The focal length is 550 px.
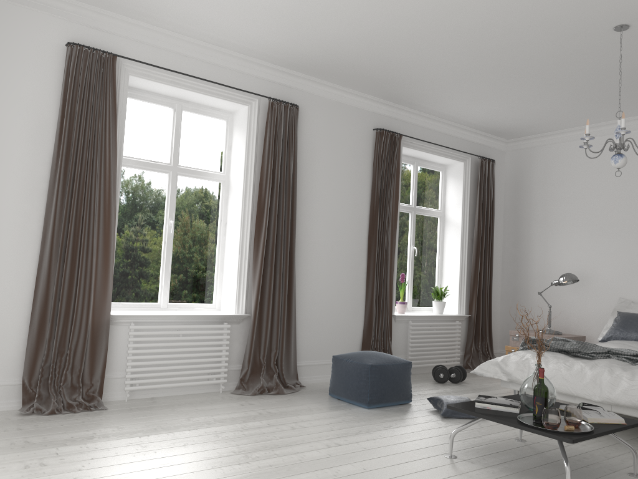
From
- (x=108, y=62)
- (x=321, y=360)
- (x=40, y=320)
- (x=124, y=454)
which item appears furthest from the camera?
(x=321, y=360)

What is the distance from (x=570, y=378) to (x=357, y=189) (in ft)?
9.15

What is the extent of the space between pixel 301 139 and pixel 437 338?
2858 millimetres

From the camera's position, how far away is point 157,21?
4.44 meters

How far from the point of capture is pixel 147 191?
16.1 feet

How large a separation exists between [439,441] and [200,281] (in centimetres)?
262

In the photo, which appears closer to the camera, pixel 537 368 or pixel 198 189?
pixel 537 368

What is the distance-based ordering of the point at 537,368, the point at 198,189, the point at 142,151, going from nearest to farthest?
the point at 537,368, the point at 142,151, the point at 198,189

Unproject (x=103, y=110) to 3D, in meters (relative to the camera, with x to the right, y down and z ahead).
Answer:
(-1.65, -0.99, 4.23)

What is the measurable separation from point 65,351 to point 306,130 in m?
2.98

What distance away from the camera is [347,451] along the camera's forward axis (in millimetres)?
3395

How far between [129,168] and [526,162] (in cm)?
505

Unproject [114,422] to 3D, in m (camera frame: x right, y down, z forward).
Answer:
(-1.38, 1.24, 3.74)

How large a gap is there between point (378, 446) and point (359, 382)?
1.03 metres

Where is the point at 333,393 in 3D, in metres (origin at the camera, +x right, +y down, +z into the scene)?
(0.12, 1.35, 4.84)

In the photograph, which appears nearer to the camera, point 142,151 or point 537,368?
point 537,368

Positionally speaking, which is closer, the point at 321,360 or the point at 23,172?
the point at 23,172

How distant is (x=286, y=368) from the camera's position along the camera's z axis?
5.18 m

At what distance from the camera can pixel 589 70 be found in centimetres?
493

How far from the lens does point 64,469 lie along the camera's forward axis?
2.85 metres

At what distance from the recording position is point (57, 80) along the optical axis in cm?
415

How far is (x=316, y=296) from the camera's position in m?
5.57

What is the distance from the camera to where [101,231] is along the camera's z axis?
4203mm
